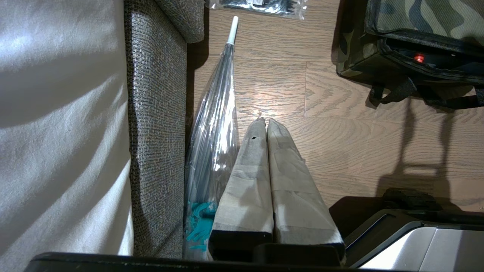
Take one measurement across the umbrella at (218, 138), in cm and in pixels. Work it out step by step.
Physical span ≈ 10.2 cm
Edge pixels: (191, 133), (236, 142)
Span in pixels = √((236 − 191)² + (142 − 133)²) = 46 px
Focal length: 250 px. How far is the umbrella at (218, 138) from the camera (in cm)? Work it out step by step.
Depth = focal length × physical span / span in pixels = 250 × 10.2 / 46 = 55.4 cm
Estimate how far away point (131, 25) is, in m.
0.27
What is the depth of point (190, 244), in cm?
51.7
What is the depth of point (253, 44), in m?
0.59
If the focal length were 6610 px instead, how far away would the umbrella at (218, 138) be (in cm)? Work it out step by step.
Depth = focal length × physical span / span in pixels = 6610 × 10.2 / 46 = 1465.7 cm
